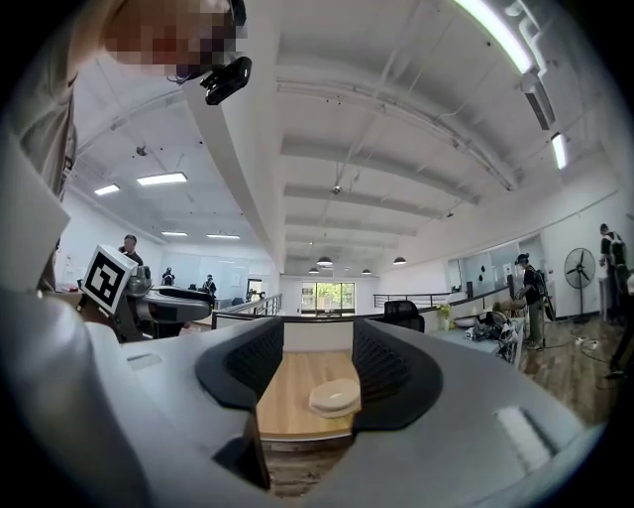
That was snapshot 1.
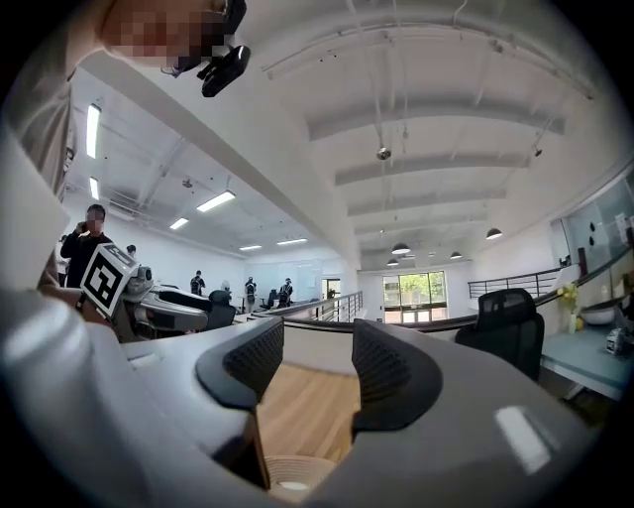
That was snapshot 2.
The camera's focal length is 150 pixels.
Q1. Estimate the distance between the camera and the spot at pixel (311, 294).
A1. Depth: 18.2 ft.

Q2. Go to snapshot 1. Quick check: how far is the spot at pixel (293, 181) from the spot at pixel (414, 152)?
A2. That's roughly 9.1 ft.

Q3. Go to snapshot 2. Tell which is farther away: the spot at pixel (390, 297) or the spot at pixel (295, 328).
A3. The spot at pixel (390, 297) is further.

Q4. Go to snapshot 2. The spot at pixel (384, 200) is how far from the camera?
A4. It's 13.4 ft away.

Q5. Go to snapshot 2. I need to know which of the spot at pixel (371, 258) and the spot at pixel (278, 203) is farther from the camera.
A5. The spot at pixel (371, 258), by depth.

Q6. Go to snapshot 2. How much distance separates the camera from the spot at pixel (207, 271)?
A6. Looks like 18.0 ft.

